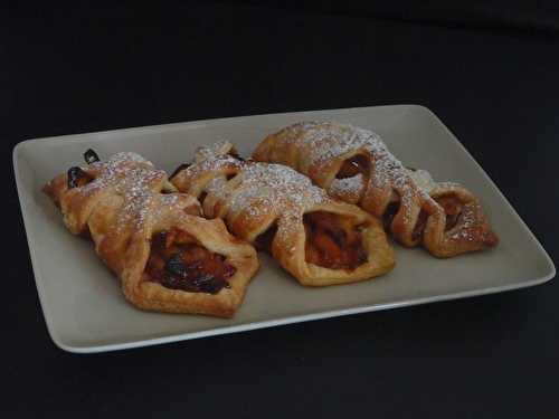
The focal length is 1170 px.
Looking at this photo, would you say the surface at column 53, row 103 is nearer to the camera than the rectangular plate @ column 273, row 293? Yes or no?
no
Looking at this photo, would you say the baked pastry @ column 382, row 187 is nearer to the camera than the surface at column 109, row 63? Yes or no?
yes
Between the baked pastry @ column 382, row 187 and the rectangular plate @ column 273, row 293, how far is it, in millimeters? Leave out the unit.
108
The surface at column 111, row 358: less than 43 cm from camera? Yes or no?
no
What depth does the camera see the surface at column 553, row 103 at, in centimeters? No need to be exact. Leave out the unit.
101
